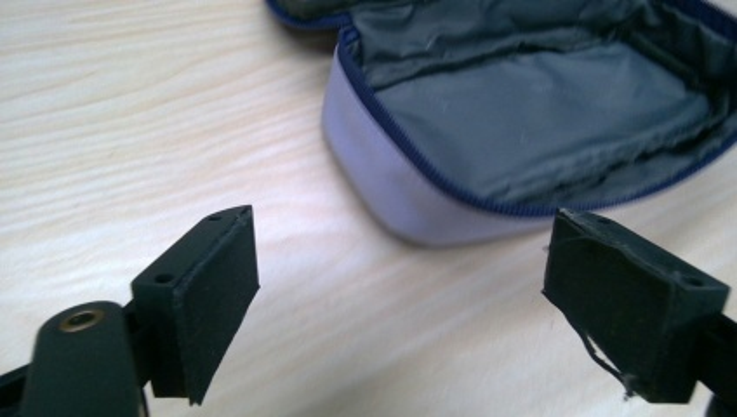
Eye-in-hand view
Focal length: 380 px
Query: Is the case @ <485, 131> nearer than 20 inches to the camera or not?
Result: yes
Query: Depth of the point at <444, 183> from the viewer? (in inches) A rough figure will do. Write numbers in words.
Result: five inches
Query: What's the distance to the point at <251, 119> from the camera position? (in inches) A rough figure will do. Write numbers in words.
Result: seven inches
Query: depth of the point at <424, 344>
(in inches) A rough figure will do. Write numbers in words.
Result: six inches
